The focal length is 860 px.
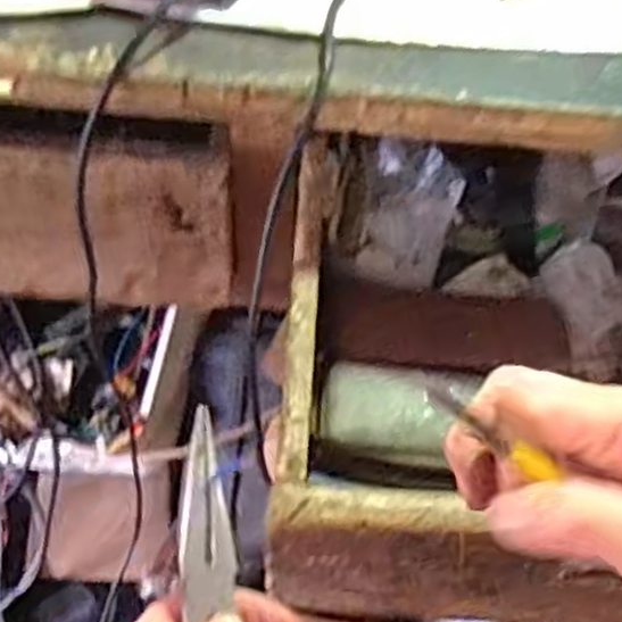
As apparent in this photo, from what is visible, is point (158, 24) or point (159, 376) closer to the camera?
point (158, 24)

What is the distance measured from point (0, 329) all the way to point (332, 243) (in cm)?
50.3

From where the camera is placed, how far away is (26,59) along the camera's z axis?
432 mm

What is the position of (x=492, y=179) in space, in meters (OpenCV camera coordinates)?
(0.121, -0.088, 0.581)

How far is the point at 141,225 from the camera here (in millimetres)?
541

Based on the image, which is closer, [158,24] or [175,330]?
[158,24]

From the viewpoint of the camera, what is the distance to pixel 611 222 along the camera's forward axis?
597 millimetres

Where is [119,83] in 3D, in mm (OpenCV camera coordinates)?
(-94, -112, 428)

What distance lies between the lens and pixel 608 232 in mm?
599

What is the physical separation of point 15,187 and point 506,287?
12.57 inches

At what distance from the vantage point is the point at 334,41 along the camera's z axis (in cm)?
44.7

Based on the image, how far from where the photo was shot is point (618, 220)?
0.593 metres

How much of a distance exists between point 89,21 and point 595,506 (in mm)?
342

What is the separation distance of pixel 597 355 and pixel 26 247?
1.234 ft

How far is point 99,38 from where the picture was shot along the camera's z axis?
1.455 feet

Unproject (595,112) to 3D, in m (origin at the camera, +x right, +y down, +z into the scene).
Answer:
(0.140, -0.098, 0.433)

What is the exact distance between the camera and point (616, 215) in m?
0.594

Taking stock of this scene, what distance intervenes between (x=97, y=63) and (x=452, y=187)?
22.9 cm

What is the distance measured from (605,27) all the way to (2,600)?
78.9cm

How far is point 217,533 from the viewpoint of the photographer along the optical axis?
0.289 meters
